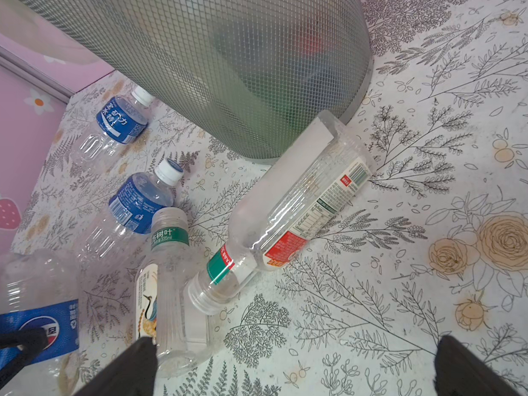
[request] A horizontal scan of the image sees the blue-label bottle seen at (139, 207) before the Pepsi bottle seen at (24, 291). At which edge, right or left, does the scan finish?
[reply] left
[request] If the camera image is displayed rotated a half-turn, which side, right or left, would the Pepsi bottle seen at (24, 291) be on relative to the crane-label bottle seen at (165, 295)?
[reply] right
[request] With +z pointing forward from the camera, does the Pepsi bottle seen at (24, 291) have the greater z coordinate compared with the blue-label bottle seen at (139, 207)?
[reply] no
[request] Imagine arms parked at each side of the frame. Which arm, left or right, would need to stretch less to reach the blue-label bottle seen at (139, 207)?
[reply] left
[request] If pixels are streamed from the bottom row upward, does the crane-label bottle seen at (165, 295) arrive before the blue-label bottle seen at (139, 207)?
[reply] yes
